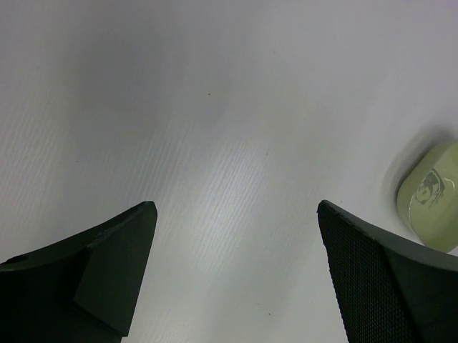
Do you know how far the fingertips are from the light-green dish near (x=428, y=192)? Approx. 369 mm.
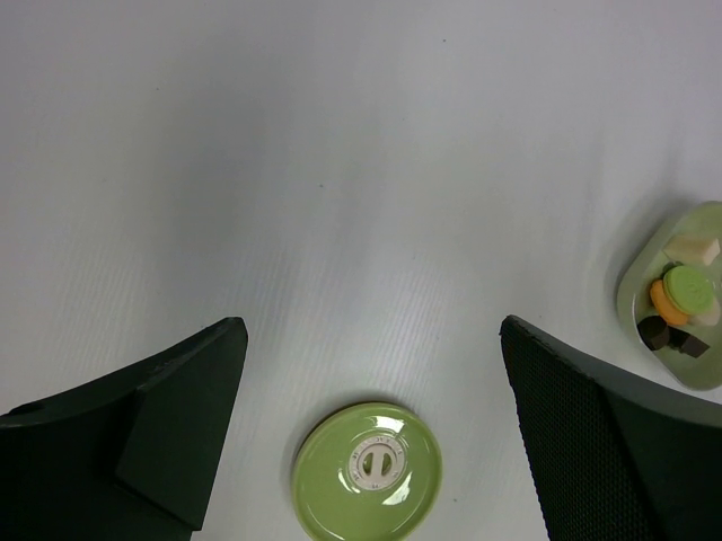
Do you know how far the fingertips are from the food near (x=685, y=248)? Approx. 359 mm.
